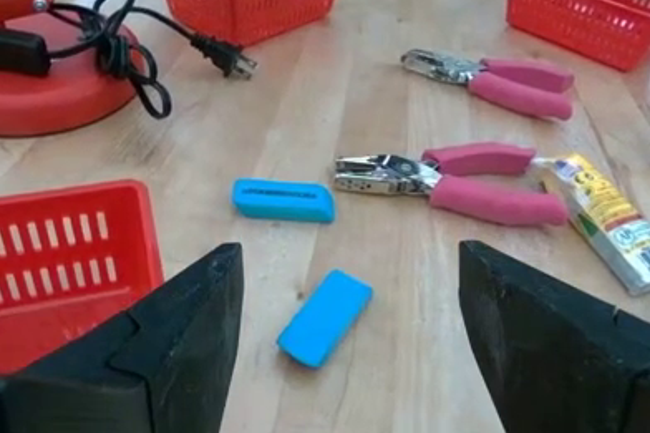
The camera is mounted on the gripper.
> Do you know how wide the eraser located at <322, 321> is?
about 2.3cm
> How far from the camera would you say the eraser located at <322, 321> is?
about 25.1cm
